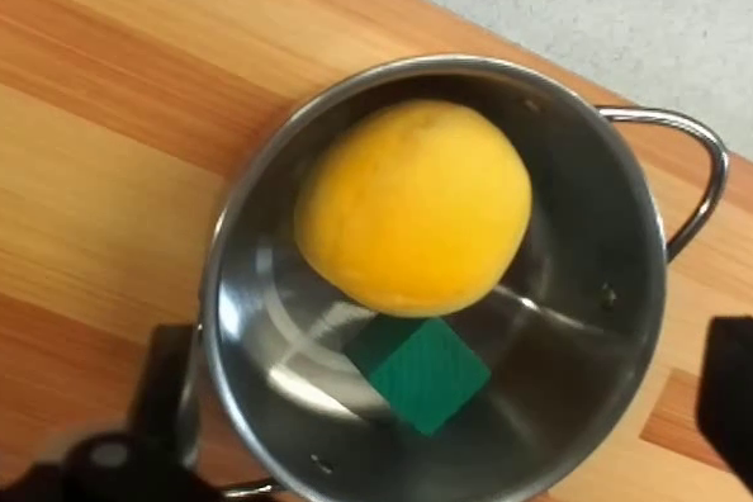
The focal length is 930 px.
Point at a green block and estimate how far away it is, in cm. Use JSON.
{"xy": [431, 378], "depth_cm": 28.5}
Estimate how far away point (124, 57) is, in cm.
28.5
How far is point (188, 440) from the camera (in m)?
0.138
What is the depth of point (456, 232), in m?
0.267
